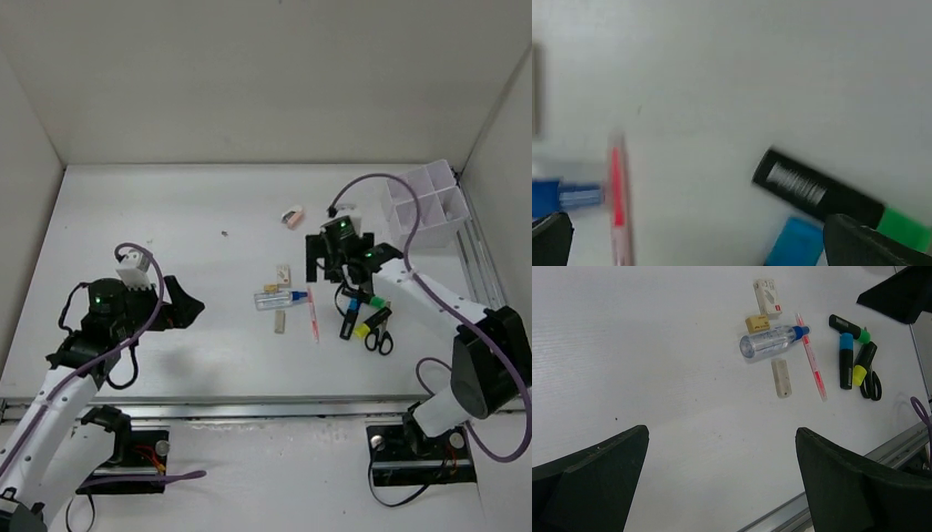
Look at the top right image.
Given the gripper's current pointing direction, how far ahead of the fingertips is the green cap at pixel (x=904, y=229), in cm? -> The green cap at pixel (x=904, y=229) lies ahead of the gripper tips, along the gripper axis, by 4.7 cm.
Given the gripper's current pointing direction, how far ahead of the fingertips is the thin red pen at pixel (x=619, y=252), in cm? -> The thin red pen at pixel (x=619, y=252) lies ahead of the gripper tips, along the gripper axis, by 4.6 cm.
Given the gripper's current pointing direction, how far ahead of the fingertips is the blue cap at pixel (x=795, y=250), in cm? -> The blue cap at pixel (x=795, y=250) lies ahead of the gripper tips, along the gripper axis, by 4.0 cm.
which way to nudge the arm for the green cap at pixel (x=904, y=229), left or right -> Relative to my fingers, the green cap at pixel (x=904, y=229) is on my right.
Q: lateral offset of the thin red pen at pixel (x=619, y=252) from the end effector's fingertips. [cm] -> Measured left/right from the fingertips, the thin red pen at pixel (x=619, y=252) sits 4.5 cm to the left.
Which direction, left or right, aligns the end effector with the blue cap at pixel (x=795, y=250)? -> Compared with the jaws, the blue cap at pixel (x=795, y=250) is off to the right.
